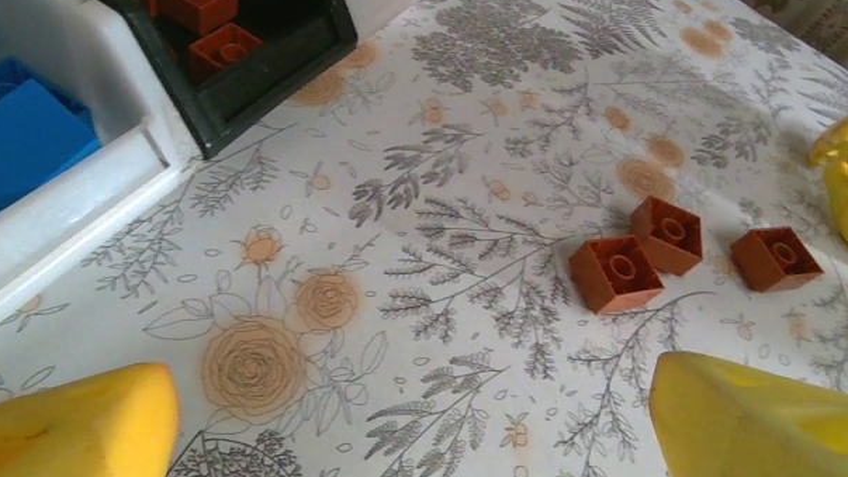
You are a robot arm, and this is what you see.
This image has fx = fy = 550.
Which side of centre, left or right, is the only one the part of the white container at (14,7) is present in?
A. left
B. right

A.

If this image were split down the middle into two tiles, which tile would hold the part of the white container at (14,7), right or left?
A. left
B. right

A.

